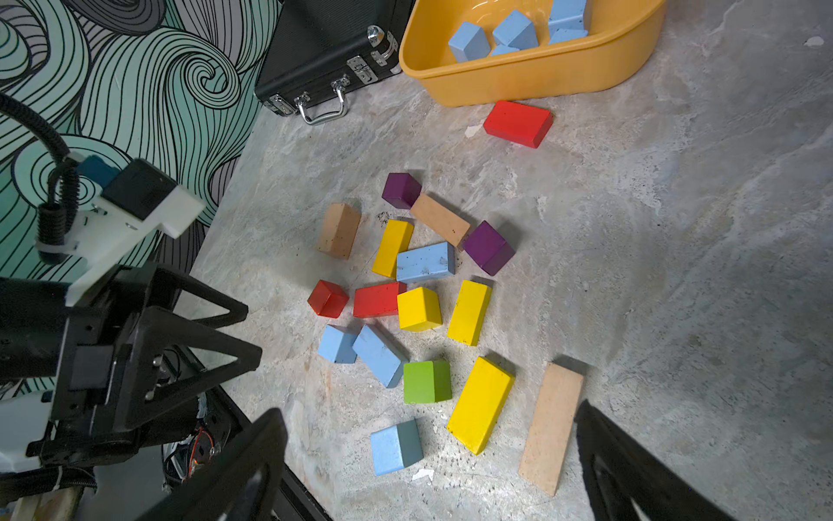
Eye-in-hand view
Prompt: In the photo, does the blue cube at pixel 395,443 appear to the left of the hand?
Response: Yep

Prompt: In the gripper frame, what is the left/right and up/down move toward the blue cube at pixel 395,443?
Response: 2.5 cm left / 14.7 cm down

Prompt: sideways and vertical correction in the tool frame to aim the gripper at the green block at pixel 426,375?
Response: 0.1 cm right / 10.2 cm down

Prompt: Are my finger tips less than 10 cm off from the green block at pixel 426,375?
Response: Nope

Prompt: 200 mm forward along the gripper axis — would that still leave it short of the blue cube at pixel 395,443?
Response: Nope

